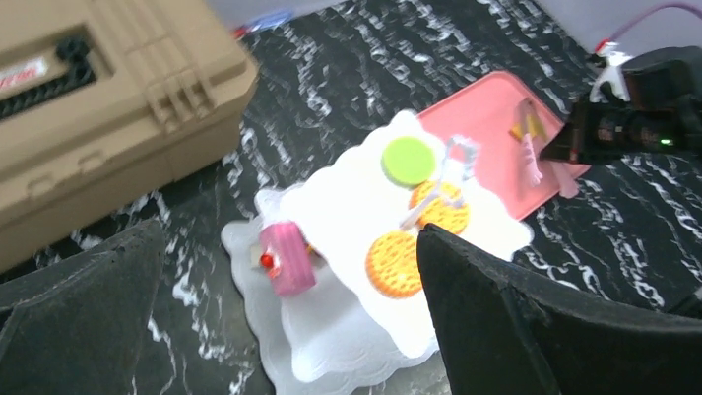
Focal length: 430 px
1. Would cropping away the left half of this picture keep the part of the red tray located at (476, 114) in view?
yes
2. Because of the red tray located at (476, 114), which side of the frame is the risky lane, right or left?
right
